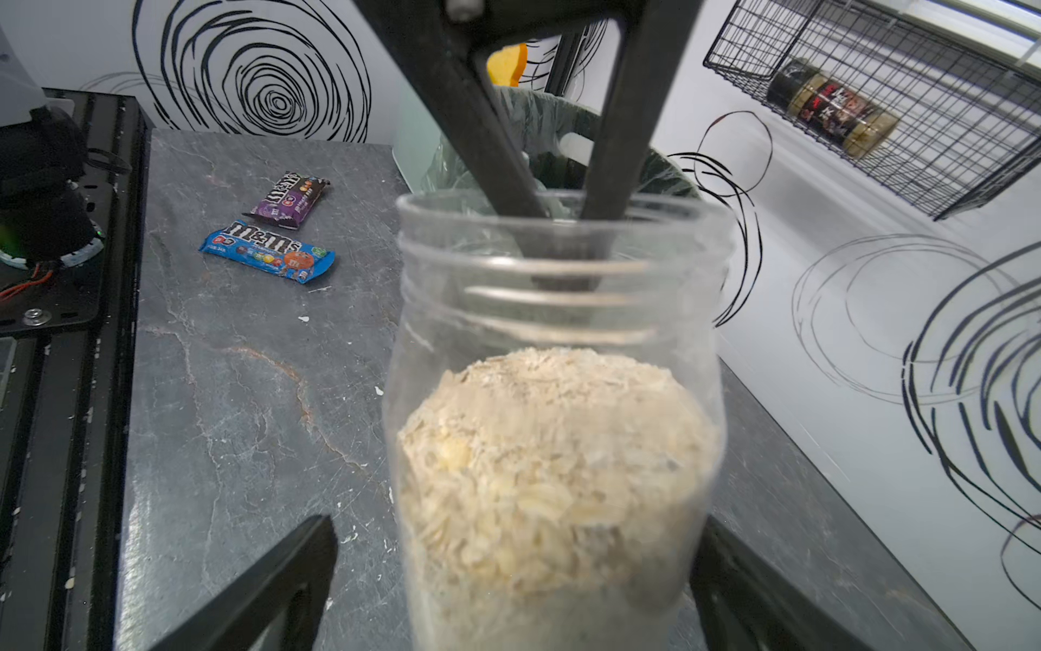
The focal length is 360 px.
Input: If pixel rows were numbered from the bottom of the photo upward, which of the jar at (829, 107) or the blue candy packet at (298, 261) would sit on a higher-numbered row?
(A) the blue candy packet
(B) the jar
Output: (B)
Input: Does the jar fall inside the left half of the frame?
(A) yes
(B) no
Output: (B)
Input: Turn the photo upside down with a half-turn. Is the jar then to the right or left of the blue candy packet at (298, 261)?
(A) right
(B) left
Output: (B)
Input: Rotate this image 180 degrees: would the blue candy packet at (298, 261) then appear higher than the jar?
(A) no
(B) yes
Output: (B)
